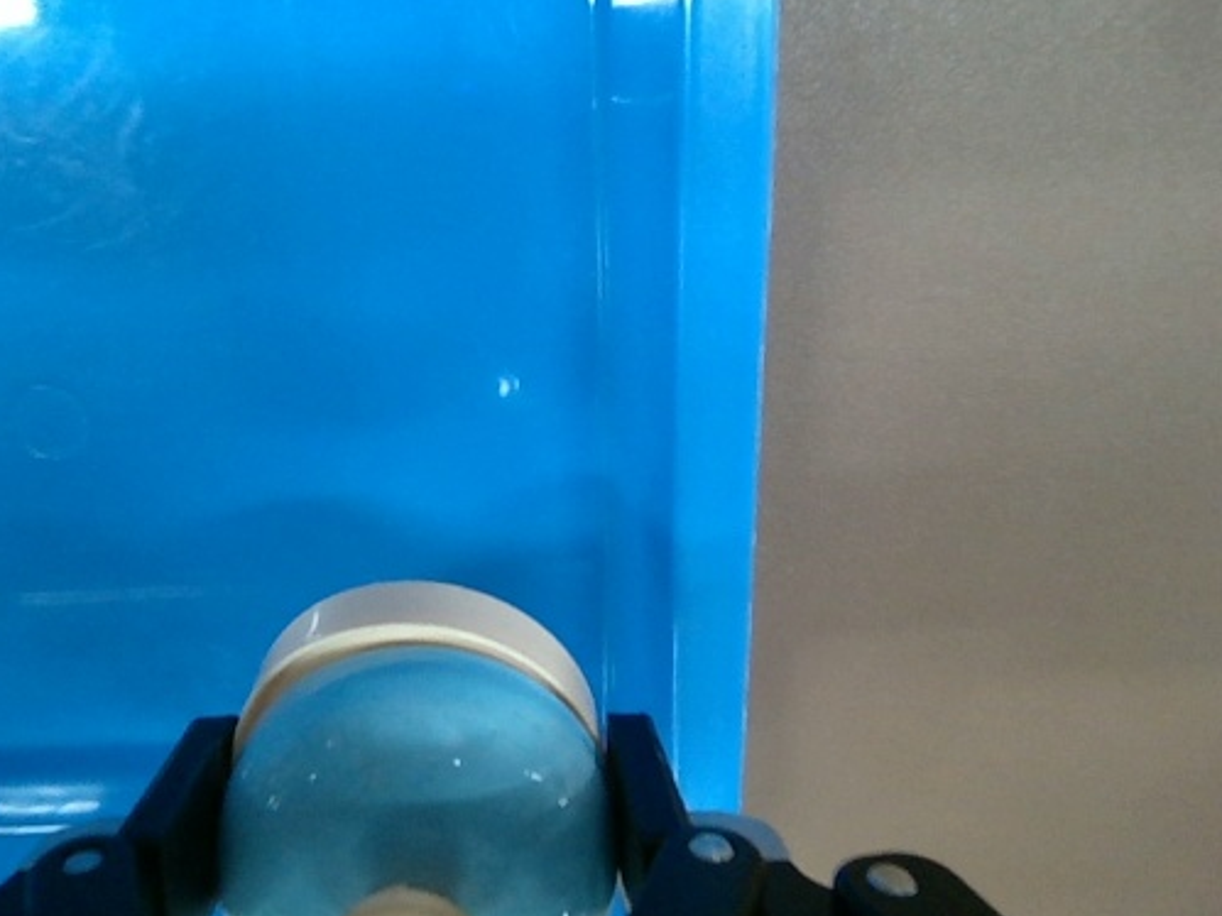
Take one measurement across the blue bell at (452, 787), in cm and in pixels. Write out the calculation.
Real size ≈ 5.4 cm
Opposite edges: (226, 787), (608, 787)
Apparent size = 608 - 226 = 382 px
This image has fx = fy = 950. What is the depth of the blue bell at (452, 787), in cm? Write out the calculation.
Distance from the camera = focal length × real size / apparent size = 950 × 5.4 / 382 = 13.4 cm
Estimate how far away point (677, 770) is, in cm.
18.5
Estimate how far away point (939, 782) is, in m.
0.226
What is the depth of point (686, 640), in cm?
17.4
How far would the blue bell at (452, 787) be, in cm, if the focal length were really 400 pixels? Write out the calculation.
Distance from the camera = focal length × real size / apparent size = 400 × 5.4 / 382 = 5.7 cm
